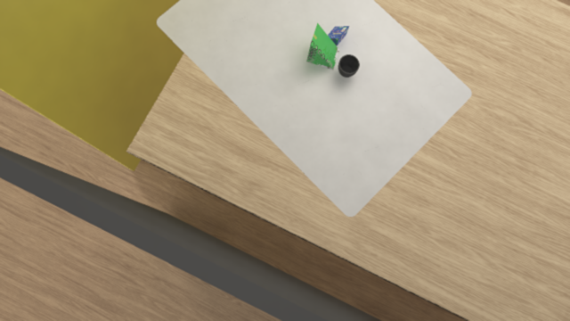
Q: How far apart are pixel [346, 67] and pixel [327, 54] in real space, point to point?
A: 6.2 cm
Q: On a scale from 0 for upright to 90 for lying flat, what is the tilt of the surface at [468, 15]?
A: 90 deg
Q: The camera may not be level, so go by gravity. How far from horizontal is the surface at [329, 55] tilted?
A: 53 deg
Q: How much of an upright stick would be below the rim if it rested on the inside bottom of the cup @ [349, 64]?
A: 3.9 cm
